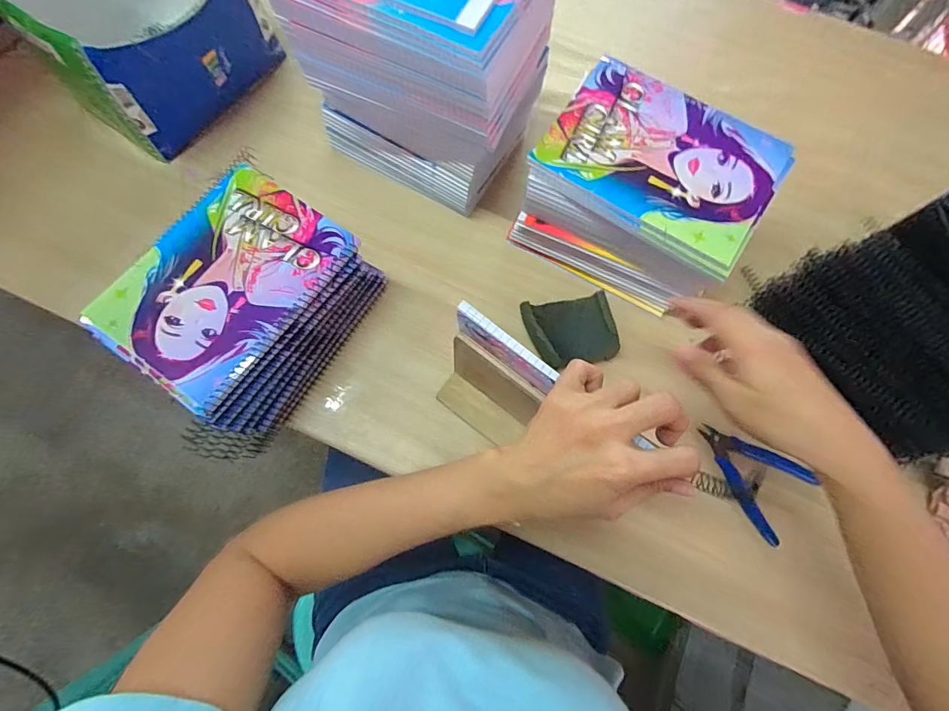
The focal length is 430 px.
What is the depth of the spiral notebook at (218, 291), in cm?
38.9
